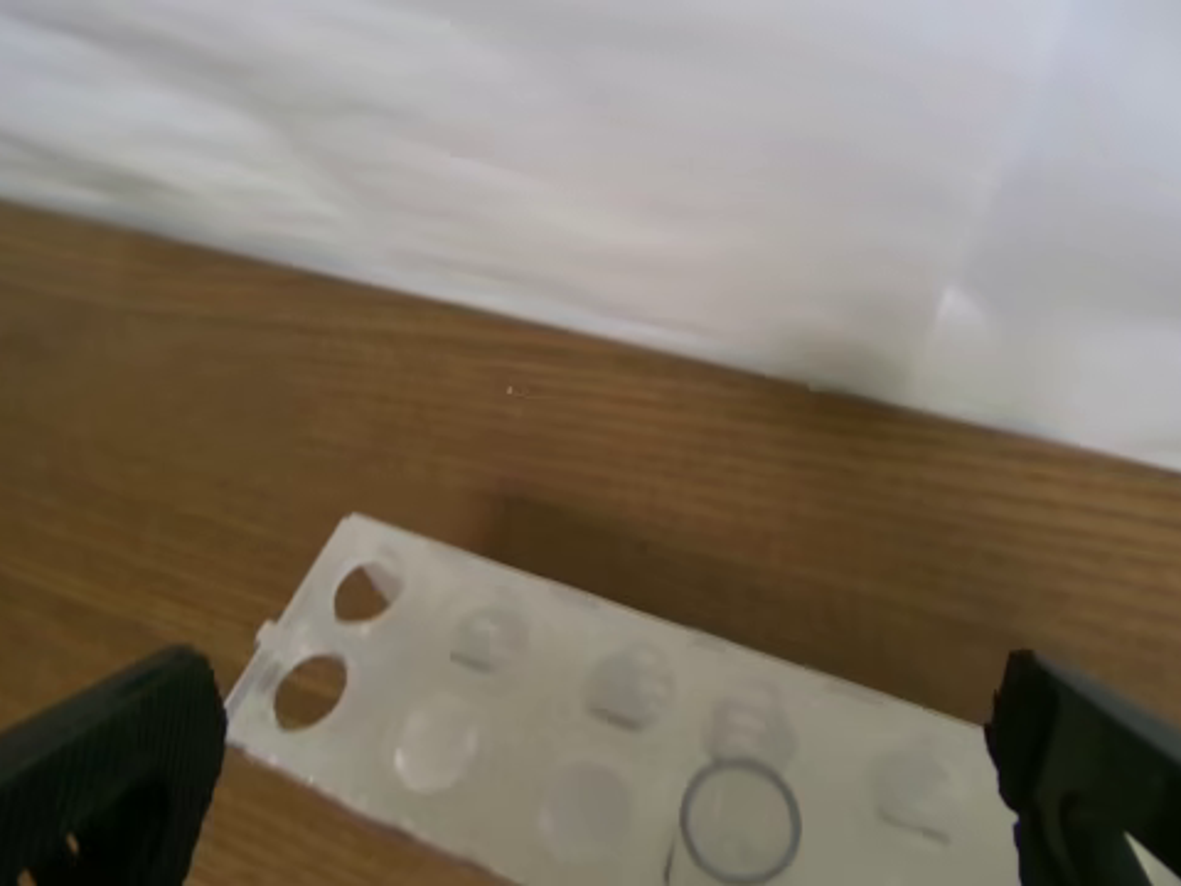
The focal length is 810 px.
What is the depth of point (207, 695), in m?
0.096
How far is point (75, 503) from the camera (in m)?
0.311
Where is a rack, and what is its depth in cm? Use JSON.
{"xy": [485, 702], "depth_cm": 16.2}
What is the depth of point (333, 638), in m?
0.174
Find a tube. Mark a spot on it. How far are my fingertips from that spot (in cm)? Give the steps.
Where the fingertips would meet: pixel (606, 698), depth ≈ 9.9 cm
Tube: pixel (736, 820), depth ≈ 14.8 cm
Ahead = object depth - fingertip depth = 14.8 - 9.9 = 4.9 cm
Right of the fingertips ≈ 2.4 cm
Down from the fingertips ≈ 3.8 cm
Distance = √(ahead² + right² + down²) = √(4.9² + 2.4² + 3.8²) = 6.6 cm
